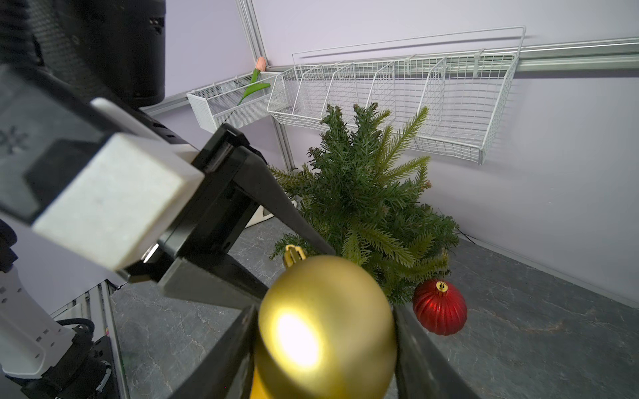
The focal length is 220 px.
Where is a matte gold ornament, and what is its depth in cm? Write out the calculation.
Location: (324, 328)
Edges: (258, 320), (395, 332)
Apparent size = sqrt((395 - 258)**2 + (332 - 320)**2) = 138 px
Real size ~ 4.8 cm
Distance = focal length * real size / apparent size = 220 * 4.8 / 138 = 7.7 cm
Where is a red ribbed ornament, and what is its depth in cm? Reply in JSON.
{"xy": [439, 308], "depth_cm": 24.0}
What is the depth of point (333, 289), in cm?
7.8
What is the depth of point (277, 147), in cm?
98.5
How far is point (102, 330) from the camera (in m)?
0.558
